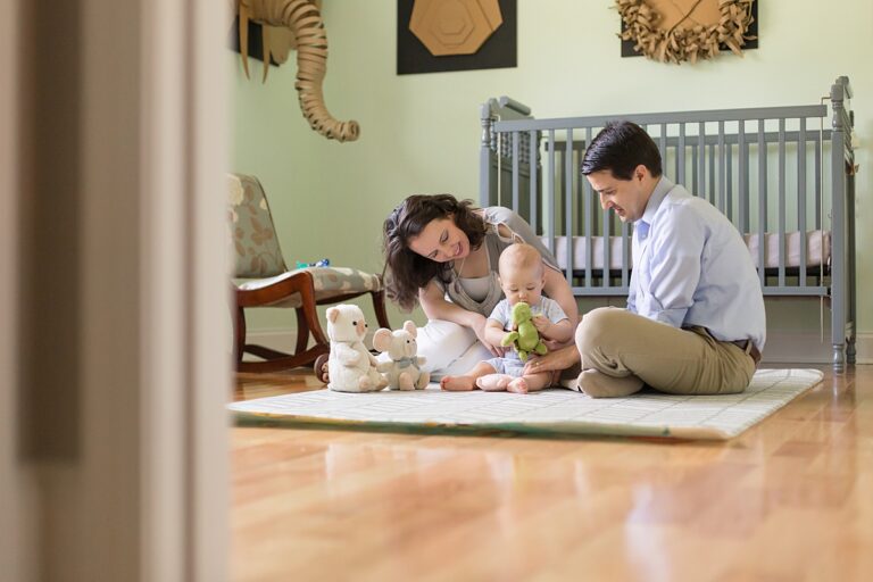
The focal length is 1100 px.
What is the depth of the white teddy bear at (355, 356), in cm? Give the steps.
Opposite edges: (356, 305), (356, 393)
Real size ≈ 22.7 cm
Size in the image = 393 - 305 = 88 px
Depth = focal length · real size / size in the image = 1100 · 22.7 / 88 = 283.8 cm
